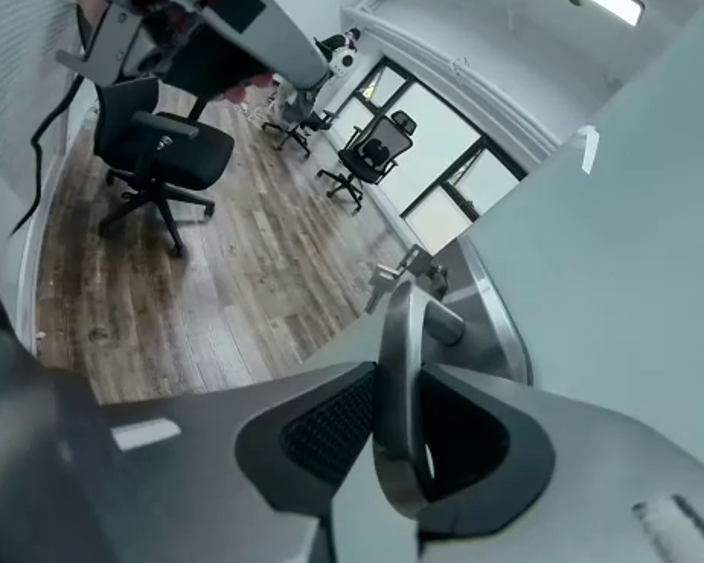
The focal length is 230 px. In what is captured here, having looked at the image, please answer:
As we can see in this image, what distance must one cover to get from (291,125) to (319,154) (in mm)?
696

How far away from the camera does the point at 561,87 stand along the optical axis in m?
1.22

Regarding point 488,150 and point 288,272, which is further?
point 488,150

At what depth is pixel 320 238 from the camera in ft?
6.20

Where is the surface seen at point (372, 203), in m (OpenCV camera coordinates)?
(0.255, -1.033, 2.944)

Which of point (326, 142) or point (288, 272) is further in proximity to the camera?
point (326, 142)

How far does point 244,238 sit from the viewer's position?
1.42 m

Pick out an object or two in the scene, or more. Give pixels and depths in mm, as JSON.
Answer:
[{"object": "lever", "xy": [400, 369], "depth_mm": 101}]

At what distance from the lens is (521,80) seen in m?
1.47

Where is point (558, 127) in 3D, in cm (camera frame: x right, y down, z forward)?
(195.9, -148.1, 136.0)

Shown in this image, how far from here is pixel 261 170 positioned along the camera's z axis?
1.90m

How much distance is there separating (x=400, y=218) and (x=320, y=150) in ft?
4.89

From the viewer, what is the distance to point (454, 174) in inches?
97.75

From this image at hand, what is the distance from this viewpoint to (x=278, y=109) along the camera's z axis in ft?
6.73

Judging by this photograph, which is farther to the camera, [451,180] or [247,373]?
[451,180]

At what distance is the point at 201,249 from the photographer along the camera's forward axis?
1.19 metres

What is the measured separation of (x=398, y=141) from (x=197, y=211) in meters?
2.06

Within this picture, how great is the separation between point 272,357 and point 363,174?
1892 millimetres
